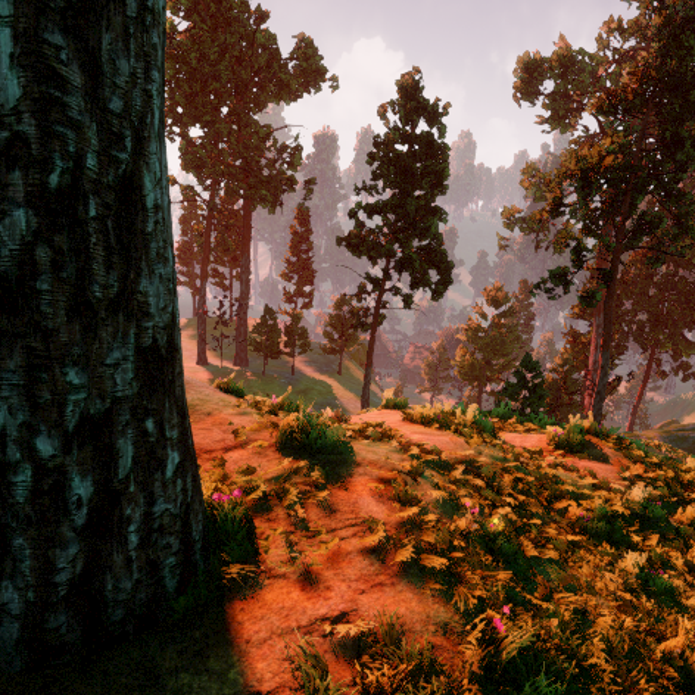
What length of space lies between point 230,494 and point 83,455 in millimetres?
1562

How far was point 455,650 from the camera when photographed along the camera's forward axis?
2.76m

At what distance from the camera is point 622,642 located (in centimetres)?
308

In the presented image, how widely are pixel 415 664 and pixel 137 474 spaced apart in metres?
1.86

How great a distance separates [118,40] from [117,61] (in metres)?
0.08

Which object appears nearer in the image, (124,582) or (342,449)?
(124,582)

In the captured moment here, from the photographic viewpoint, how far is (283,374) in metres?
44.9

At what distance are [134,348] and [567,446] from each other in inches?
283

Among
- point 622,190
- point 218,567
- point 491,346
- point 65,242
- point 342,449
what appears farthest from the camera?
point 491,346

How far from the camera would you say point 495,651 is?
271 centimetres

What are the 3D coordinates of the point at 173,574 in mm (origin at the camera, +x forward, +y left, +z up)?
(2715, 991, -1321)

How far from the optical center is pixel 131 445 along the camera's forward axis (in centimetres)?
246

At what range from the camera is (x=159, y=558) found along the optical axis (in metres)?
2.64

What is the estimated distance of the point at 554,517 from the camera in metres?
4.97

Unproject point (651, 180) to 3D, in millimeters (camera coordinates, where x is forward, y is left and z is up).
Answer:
(25239, -16776, 9083)

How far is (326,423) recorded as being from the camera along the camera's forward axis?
513cm

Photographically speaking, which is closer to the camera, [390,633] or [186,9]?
[390,633]

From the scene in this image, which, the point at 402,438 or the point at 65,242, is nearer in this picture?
the point at 65,242

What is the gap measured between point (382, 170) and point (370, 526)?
3021cm

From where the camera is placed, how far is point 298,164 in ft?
136

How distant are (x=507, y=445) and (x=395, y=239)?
2460 centimetres

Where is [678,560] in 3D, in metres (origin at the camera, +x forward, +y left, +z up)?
(4.57, -3.55, -2.29)

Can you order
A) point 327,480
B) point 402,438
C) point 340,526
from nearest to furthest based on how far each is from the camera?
1. point 340,526
2. point 327,480
3. point 402,438
